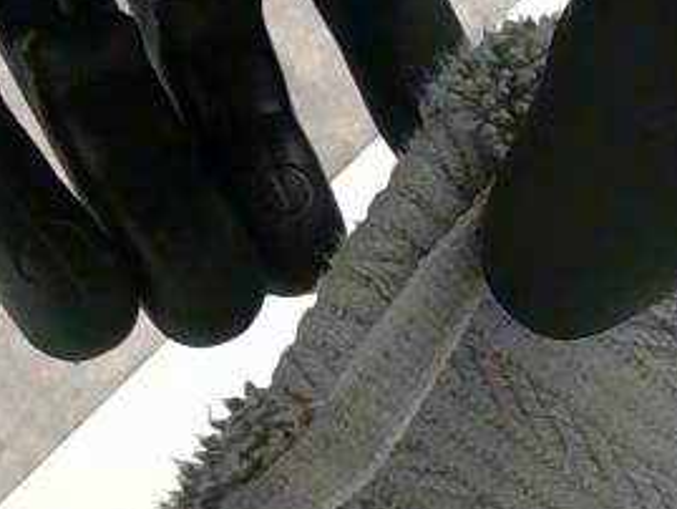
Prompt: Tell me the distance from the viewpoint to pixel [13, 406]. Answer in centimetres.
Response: Approximately 65.5 centimetres.

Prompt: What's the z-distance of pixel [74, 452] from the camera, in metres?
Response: It's about 0.660 metres away.

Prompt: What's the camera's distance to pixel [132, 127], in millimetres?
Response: Pixel [132, 127] sits about 122 millimetres away.

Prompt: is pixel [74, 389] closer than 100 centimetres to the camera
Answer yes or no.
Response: yes

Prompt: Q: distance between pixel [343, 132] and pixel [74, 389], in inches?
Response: Roughly 10.7 inches.

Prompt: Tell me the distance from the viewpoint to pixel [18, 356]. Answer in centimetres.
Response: Pixel [18, 356] sits about 65.2 centimetres away.

